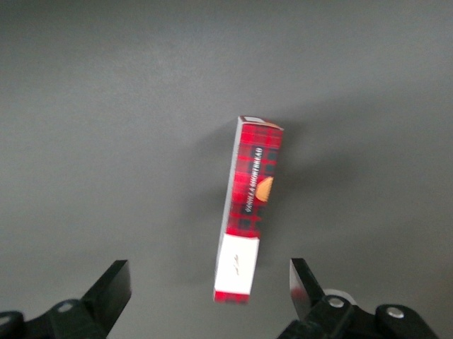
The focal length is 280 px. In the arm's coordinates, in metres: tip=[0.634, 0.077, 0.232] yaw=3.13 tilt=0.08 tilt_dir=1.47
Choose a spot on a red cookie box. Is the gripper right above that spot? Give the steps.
Red cookie box: at (248, 210)
Spot straight below the gripper: (219, 172)
Gap right in the image ~ 0.032 m
Gap up in the image ~ -0.019 m
Image right, in the arm's axes = (cos(yaw), sin(yaw)) = (cos(3.13), sin(3.13)) = (-1.000, 0.012)
Image up, in the arm's axes = (-sin(yaw), cos(yaw)) = (-0.012, -1.000)
Move = gap right * image right + gap up * image up = 0.032 * (-1.000, 0.012) + (-0.019) * (-0.012, -1.000) = (-0.032, 0.019) m
New position = tip + move = (0.634, 0.077) + (-0.032, 0.019) = (0.602, 0.096) m
Distance to move = sqrt((-0.032)**2 + 0.019**2) = 0.037 m
Lined up (within 0.02 m)? 0.037 >= 0.02, so no
